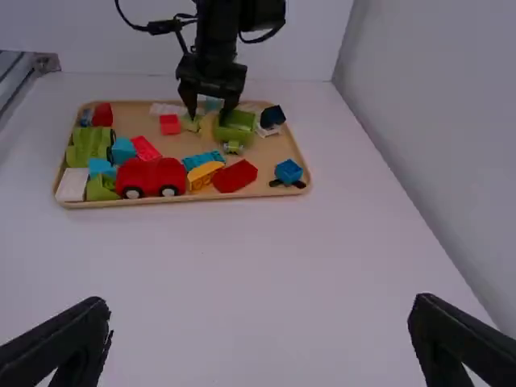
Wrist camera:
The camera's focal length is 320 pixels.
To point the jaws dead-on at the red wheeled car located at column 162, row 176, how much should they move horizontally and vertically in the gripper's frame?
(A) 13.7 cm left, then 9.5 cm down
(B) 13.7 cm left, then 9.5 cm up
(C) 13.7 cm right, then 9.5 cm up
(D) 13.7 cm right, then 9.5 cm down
A
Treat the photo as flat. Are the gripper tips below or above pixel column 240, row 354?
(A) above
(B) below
A
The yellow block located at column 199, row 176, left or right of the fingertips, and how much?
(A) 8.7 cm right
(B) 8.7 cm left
B
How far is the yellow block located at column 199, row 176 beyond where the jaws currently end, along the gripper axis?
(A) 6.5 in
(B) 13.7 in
B
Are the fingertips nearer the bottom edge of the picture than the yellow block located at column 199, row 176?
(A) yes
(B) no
A
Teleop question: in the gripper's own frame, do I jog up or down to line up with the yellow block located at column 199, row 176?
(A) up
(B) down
B
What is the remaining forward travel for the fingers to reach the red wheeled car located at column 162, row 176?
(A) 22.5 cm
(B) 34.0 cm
B
